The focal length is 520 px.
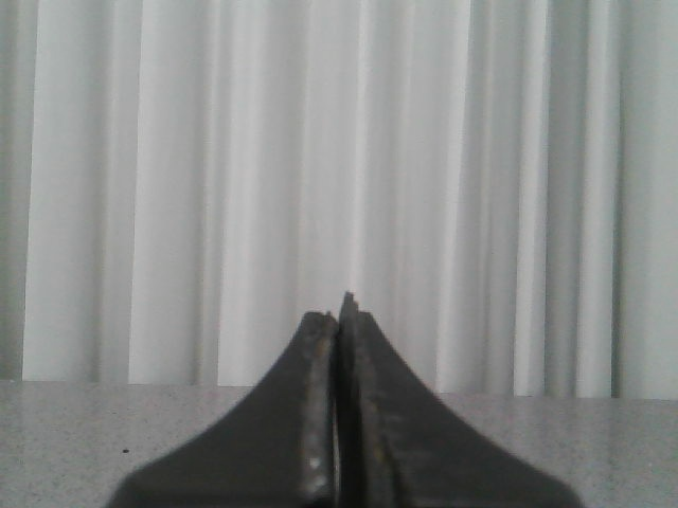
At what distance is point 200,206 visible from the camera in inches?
30.01

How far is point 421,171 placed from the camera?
0.755 m

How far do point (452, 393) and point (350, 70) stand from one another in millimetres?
479

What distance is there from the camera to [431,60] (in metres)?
0.753

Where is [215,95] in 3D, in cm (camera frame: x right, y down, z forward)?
(-18.1, -19.7, 76.0)

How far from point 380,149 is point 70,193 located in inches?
17.65

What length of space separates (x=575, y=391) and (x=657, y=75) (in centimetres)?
46.0

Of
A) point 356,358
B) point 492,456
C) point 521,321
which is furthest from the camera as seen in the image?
point 521,321

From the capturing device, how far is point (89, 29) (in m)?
0.756

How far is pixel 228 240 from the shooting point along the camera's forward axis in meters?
0.742

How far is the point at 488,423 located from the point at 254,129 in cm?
49.2

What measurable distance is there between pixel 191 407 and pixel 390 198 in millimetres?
388

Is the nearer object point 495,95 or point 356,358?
point 356,358

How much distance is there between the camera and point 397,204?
76.2 cm

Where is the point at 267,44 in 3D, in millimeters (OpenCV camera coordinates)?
(-103, -264, 741)

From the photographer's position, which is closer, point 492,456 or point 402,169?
point 492,456

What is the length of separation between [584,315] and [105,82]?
2.512ft

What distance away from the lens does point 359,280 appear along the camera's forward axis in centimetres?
73.9

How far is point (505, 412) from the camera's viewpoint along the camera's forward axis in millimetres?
655

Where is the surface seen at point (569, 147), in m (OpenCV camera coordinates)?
(0.329, -0.119, 0.749)

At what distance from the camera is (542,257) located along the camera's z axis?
0.728 metres

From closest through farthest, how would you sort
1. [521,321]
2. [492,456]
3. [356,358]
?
[492,456] < [356,358] < [521,321]

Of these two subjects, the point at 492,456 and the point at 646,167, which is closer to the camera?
the point at 492,456
